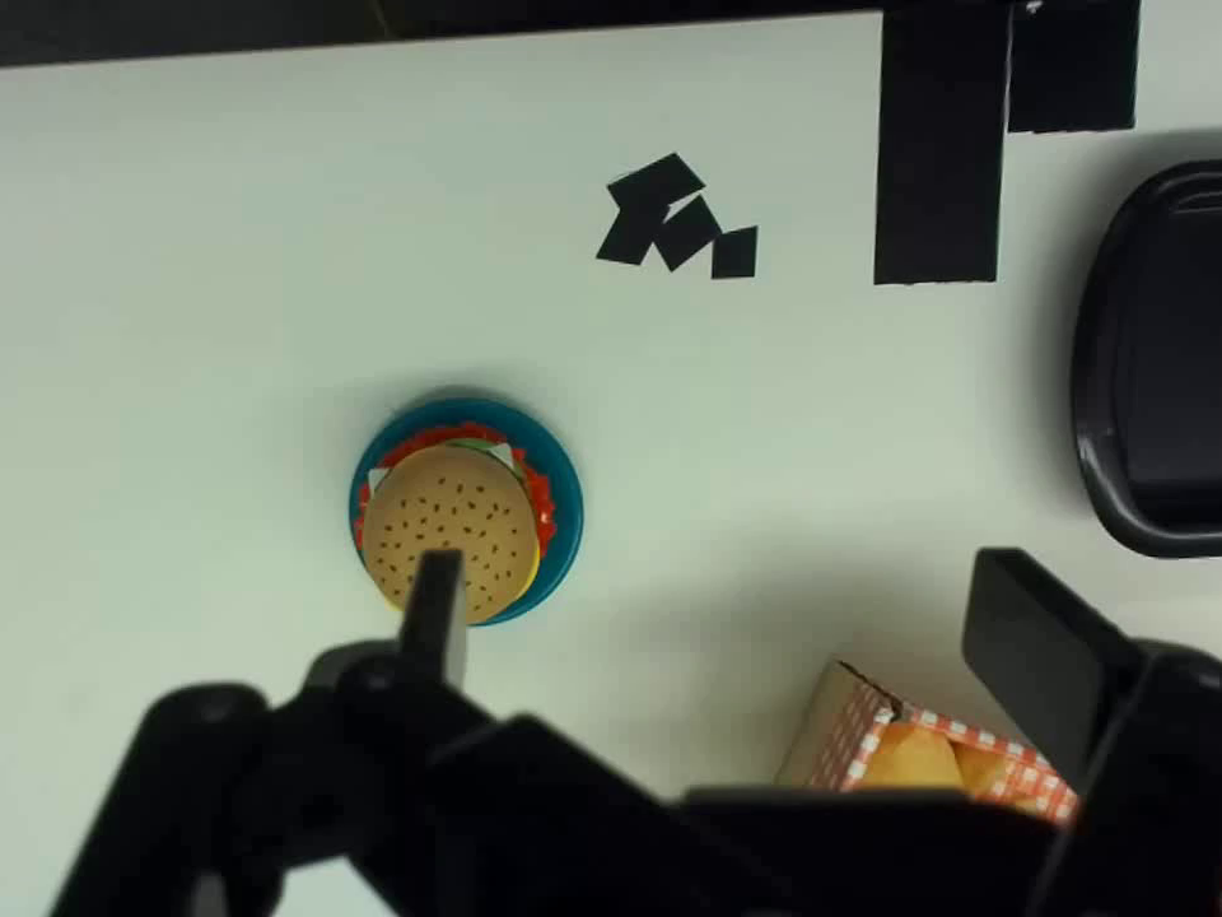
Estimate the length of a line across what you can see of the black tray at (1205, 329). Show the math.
True size ~ 15.6 cm
Edges: (1205, 161), (1205, 557)
Size in pixels = 557 - 161 = 396 px
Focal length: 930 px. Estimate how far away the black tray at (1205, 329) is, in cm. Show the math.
Distance = focal length * true size / size in pixels = 930 * 15.6 / 396 = 36.6 cm
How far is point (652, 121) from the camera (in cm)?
38.2
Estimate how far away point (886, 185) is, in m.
0.386
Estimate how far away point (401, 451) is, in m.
0.381
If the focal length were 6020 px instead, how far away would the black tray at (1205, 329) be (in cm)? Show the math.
Distance = focal length * true size / size in pixels = 6020 * 15.6 / 396 = 237.2 cm
